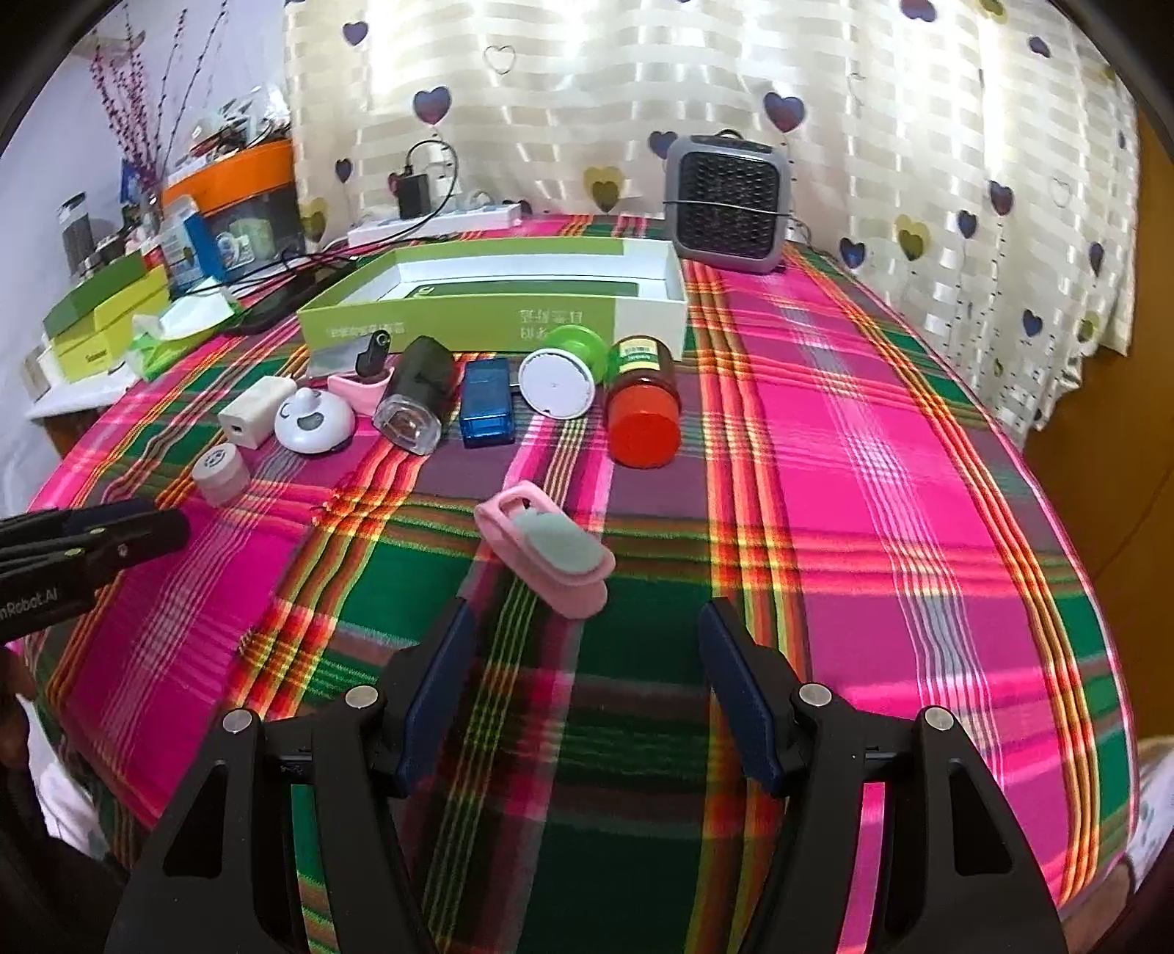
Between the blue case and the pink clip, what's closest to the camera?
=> The pink clip
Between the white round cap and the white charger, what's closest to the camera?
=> The white round cap
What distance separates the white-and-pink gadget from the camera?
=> 6.8 in
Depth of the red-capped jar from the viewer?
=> 6.2 in
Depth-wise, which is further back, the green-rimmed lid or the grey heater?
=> The grey heater
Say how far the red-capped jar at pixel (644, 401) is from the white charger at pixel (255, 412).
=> 7.4 in
